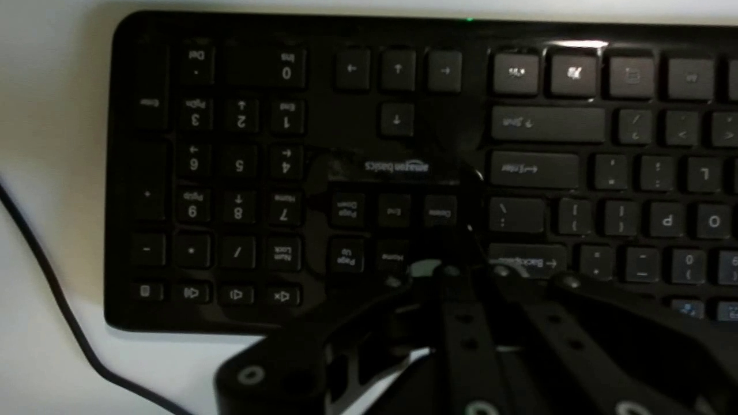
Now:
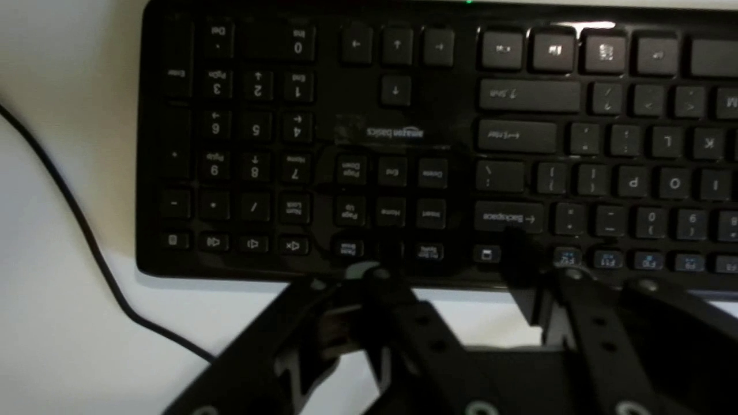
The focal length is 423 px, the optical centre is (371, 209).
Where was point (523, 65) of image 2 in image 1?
[539, 90]
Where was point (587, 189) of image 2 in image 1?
[615, 228]
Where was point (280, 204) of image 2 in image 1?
[267, 249]
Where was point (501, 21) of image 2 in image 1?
[513, 41]
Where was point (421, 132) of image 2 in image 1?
[426, 166]
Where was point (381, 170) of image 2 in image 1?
[382, 210]
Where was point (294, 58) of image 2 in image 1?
[283, 85]
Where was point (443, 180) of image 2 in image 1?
[451, 220]
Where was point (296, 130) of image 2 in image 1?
[285, 165]
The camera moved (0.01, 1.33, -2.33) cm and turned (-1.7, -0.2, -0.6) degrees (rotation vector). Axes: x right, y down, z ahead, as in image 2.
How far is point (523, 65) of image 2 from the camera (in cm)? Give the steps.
In image 1: (539, 90)
Lens distortion: small
Corrected for the turn = (539, 90) rotated by (1.7, 0.2, 0.6) degrees = (544, 78)
Shift in x = 544 - 523 = 21 px
Pixels from centre = 544 - 371 = 173 px
Depth = (focal length * move right - pixels from centre * move ahead) / shift = (423 * 0.01 - 173 * (-2.33)) / 21 = (4.23 - (-403.09)) / 21 = 407.32 / 21 = 19.4 cm
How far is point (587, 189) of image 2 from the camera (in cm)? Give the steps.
In image 1: (615, 228)
Lens distortion: small
Corrected for the turn = (615, 228) rotated by (1.7, 0.2, 0.6) degrees = (617, 218)
Shift in x = 617 - 587 = 30 px
Pixels from centre = 617 - 371 = 246 px
Depth = (focal length * move right - pixels from centre * move ahead) / shift = (423 * 0.01 - 246 * (-2.33)) / 30 = (4.23 - (-573.18)) / 30 = 577.41 / 30 = 19.2 cm
